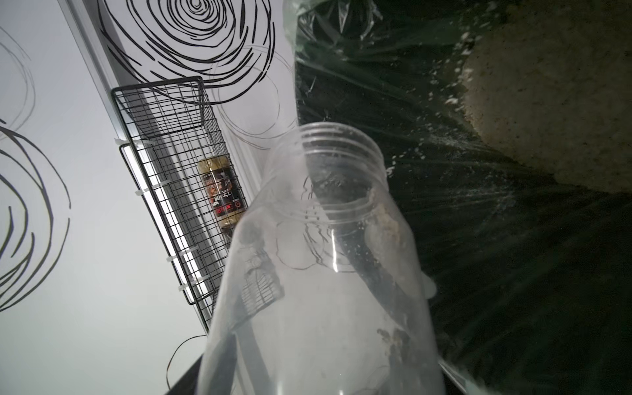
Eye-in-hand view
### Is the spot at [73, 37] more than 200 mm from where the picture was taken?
Yes

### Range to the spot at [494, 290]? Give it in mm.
Approx. 124 mm

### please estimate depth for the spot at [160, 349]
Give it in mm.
Approx. 367 mm

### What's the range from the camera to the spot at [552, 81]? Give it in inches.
Approx. 6.6 in

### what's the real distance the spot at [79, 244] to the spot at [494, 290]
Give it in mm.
Approx. 502 mm

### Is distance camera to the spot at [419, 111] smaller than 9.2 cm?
No

